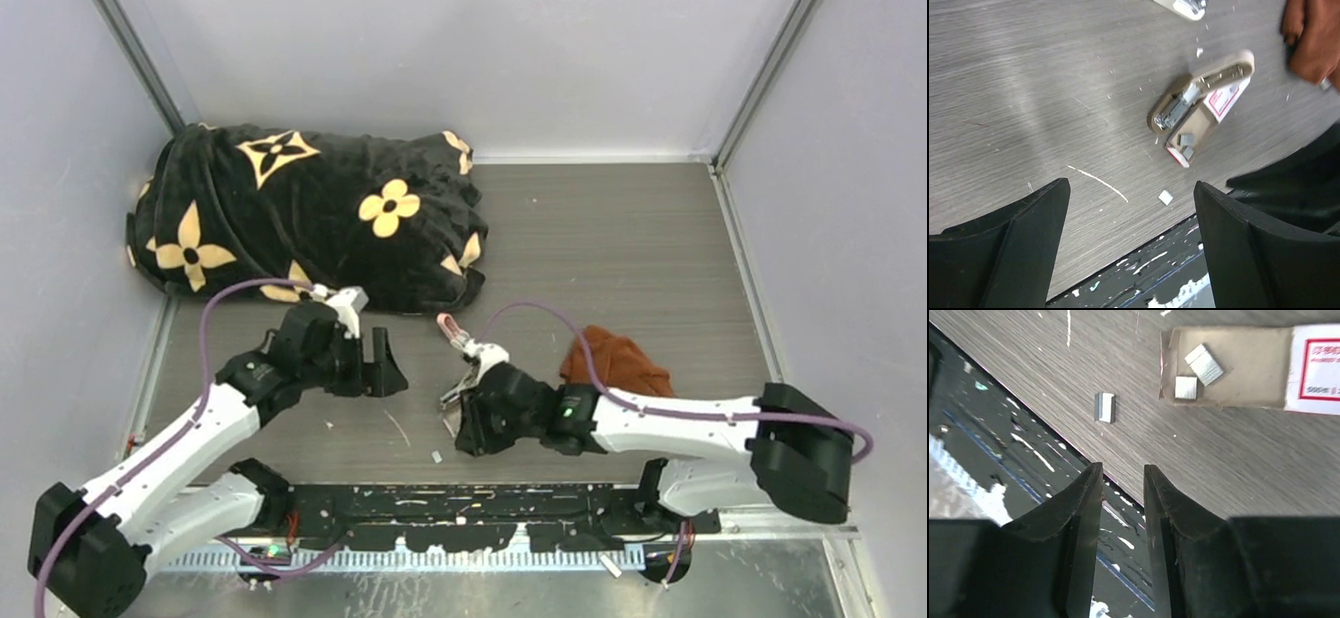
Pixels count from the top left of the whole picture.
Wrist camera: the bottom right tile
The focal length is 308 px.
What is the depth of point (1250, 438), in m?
0.17
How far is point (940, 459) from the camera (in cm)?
31.5
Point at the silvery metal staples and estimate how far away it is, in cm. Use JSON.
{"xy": [1203, 364], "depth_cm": 16.2}
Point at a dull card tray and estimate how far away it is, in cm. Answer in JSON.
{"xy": [1248, 360], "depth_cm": 15.5}
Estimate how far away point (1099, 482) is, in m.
0.14
